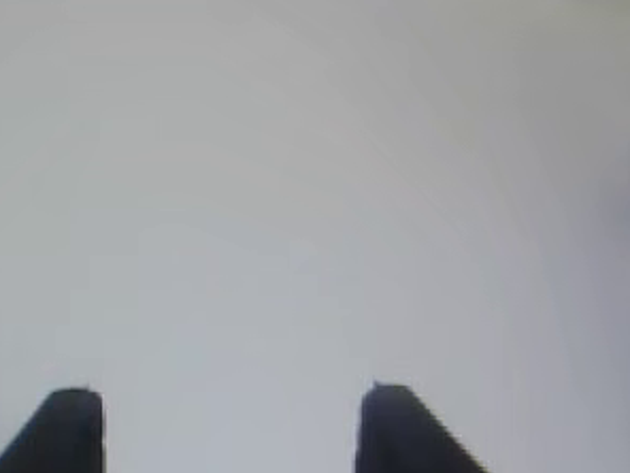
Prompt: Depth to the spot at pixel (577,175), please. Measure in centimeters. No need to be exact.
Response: 47 cm

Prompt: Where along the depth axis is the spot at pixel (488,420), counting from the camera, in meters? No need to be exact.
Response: 0.44 m

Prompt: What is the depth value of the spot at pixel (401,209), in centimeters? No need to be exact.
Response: 48 cm

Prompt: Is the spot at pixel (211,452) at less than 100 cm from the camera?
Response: yes

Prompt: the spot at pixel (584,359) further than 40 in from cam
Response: no

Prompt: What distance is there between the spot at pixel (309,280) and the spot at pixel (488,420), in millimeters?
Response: 97 mm

